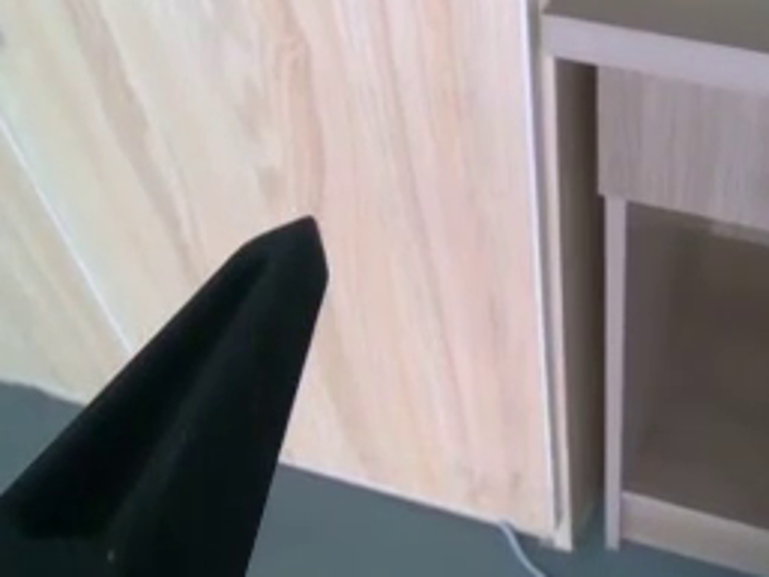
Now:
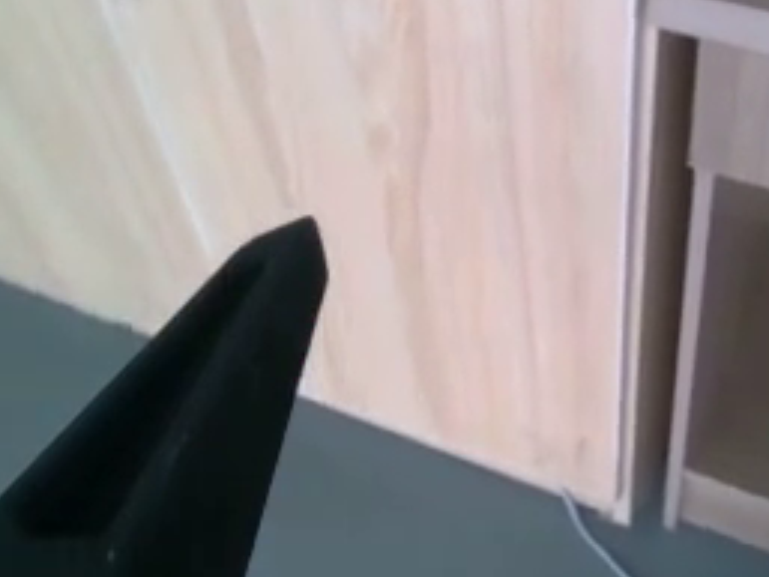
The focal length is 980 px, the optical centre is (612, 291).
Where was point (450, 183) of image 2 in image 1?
[353, 226]
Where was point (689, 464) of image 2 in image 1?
[627, 486]
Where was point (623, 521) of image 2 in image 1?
[565, 547]
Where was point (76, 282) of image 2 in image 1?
out of view
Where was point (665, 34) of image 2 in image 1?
[562, 63]
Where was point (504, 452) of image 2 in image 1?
[437, 490]
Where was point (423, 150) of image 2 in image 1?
[322, 194]
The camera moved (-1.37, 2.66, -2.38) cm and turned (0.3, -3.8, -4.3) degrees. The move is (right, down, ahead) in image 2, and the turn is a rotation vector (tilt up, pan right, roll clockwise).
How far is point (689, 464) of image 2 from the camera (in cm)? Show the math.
In image 1: (627, 486)
Lens distortion: small
Corrected for the turn = (627, 486) rotated by (-0.3, 3.8, 4.3) degrees = (677, 495)
Parallax in y = 495 - 464 = 31 px
Pixels from centre = 495 - 291 = 204 px
Depth = (focal length · move down - pixels from centre · move ahead) / parallax = (980 · 2.66 - 204 · (-2.38)) / 31 = (2606.8 - (-485.52)) / 31 = 3092.32 / 31 = 99.8 cm
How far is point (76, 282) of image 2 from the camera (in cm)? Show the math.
In image 1: out of view, so can't triangulate
Depth by eye ≈ 118.3 cm
